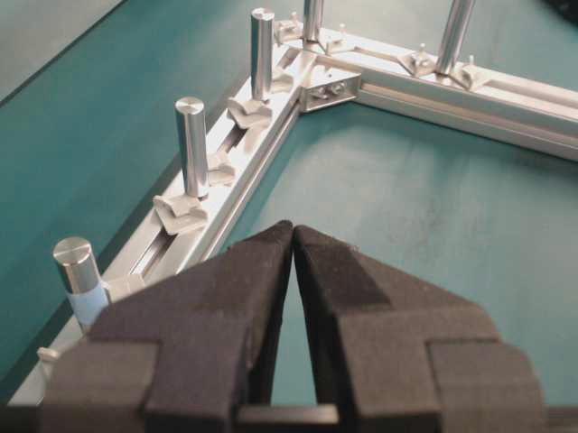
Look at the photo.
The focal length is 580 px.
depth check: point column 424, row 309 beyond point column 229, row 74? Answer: No.
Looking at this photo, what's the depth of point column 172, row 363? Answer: 0.073 metres.
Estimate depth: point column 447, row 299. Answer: 0.087 metres.
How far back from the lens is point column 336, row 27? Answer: 0.428 metres.
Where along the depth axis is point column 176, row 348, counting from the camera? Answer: 0.075 metres.
